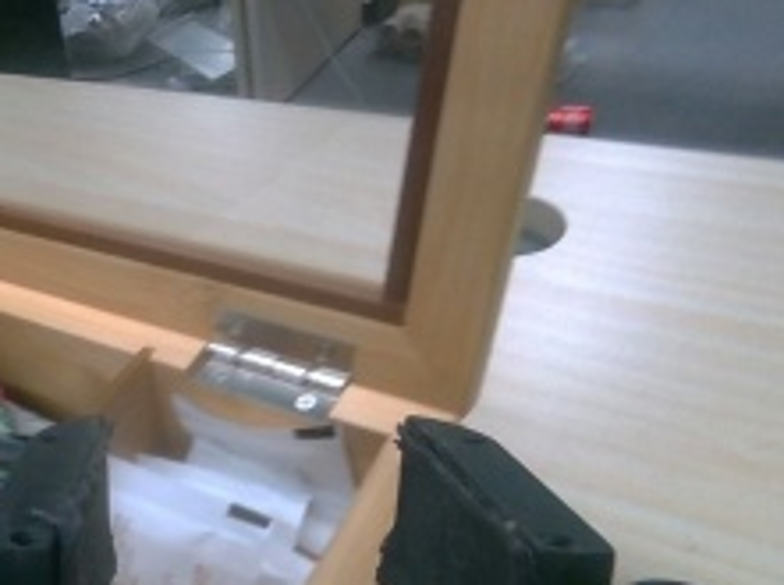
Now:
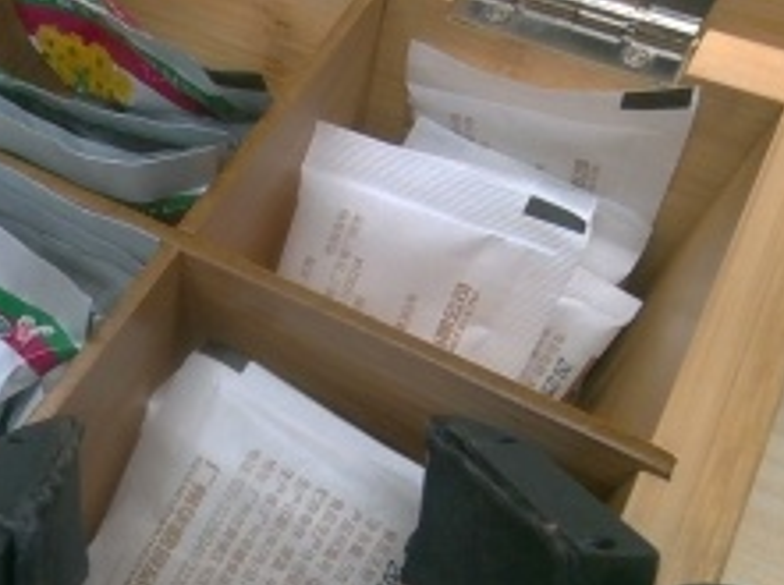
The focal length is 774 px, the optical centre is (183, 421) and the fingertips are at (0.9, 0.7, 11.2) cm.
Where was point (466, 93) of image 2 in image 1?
[215, 427]
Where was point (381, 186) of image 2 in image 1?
[143, 497]
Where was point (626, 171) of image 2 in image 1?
[325, 473]
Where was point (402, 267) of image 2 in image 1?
[160, 554]
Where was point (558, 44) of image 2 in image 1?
[258, 396]
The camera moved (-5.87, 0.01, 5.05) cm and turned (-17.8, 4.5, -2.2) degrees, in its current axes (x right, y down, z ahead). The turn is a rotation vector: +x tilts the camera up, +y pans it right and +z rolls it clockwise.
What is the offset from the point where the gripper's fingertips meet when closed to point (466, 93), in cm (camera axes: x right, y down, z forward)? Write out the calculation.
Same point in image 1: (215, 427)
Lens distortion: small
Corrected for the turn = (215, 427) rotated by (17.8, -4.5, 2.2) degrees = (158, 179)
Parallax in x = 158 − 466 = -308 px
Pixels from centre = 158 − 183 = -25 px
Depth = (focal length × move right − pixels from centre × move ahead) / parallax = (774 × (-5.87) − (-25) × 5.05) / (-308) = (-4543.38 − (-126.25)) / (-308) = -4417.13 / (-308) = 14.3 cm
Right of the camera = (x − centre x) × depth / focal length = (466 − 183) × 14.3 / 774 = 5.2 cm
Down from the camera = (y − centre y) × depth / focal length = (93 − 421) × 14.3 / 774 = -6.1 cm
Offset = (right, down, depth) − fingertips = (5.2, -6.1, 14.3) − (0.9, 0.7, 11.2) = (4.3, -6.8, 3.1) cm
Is that point where the fingertips would close? no
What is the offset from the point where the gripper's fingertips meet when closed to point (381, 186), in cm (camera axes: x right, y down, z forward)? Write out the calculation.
Same point in image 1: (143, 497)
Lens distortion: small
Corrected for the turn = (143, 497) rotated by (17.8, -4.5, 2.2) degrees = (82, 250)
Parallax in x = 82 − 381 = -299 px
Pixels from centre = 82 − 183 = -101 px
Depth = (focal length × move right − pixels from centre × move ahead) / parallax = (774 × (-5.87) − (-101) × 5.05) / (-299) = (-4543.38 − (-510.05)) / (-299) = -4033.33 / (-299) = 13.5 cm
Right of the camera = (x − centre x) × depth / focal length = (381 − 183) × 13.5 / 774 = 3.5 cm
Down from the camera = (y − centre y) × depth / focal length = (186 − 421) × 13.5 / 774 = -4.1 cm
Offset = (right, down, depth) − fingertips = (3.5, -4.1, 13.5) − (0.9, 0.7, 11.2) = (2.6, -4.8, 2.3) cm
Is that point where the fingertips would close? no
